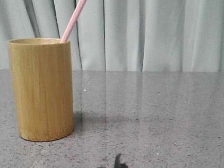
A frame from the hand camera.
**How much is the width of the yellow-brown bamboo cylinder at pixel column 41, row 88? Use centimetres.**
7.6cm

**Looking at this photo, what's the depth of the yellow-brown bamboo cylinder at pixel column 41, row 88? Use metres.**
0.331m

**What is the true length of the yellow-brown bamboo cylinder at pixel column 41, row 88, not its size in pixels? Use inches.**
5.9in

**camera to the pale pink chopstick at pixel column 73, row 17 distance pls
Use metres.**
0.329m

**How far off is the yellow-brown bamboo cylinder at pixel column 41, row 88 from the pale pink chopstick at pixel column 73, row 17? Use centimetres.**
9.8cm

